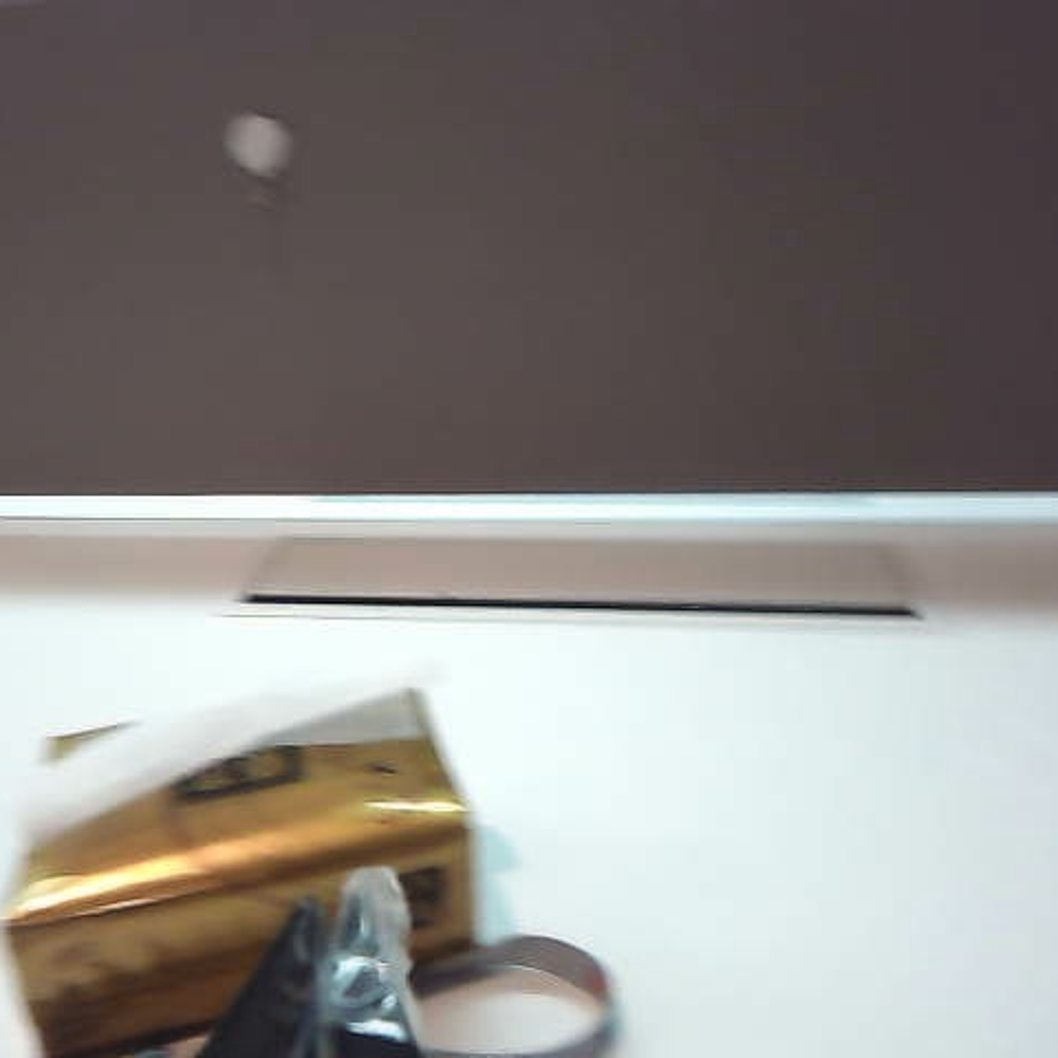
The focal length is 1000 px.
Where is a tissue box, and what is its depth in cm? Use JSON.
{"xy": [241, 862], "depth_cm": 28.8}
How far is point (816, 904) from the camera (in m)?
0.34
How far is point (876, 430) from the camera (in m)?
0.61
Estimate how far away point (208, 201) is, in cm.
62.3
